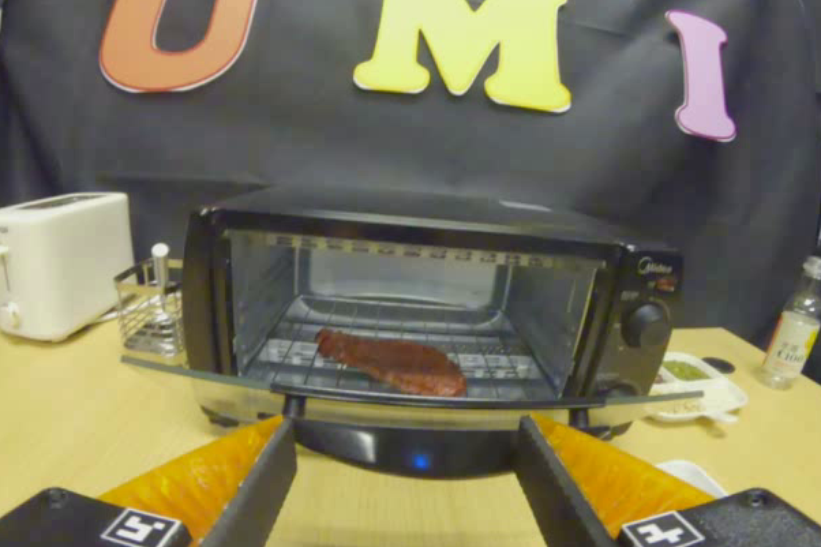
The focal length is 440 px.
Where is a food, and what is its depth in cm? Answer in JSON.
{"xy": [393, 360], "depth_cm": 34.3}
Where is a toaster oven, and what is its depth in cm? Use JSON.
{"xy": [428, 317], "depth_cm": 47.4}
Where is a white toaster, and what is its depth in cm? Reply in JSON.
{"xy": [56, 263], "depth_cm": 37.1}
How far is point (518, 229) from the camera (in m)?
0.285
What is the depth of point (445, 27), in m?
0.618
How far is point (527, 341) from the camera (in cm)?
41.1
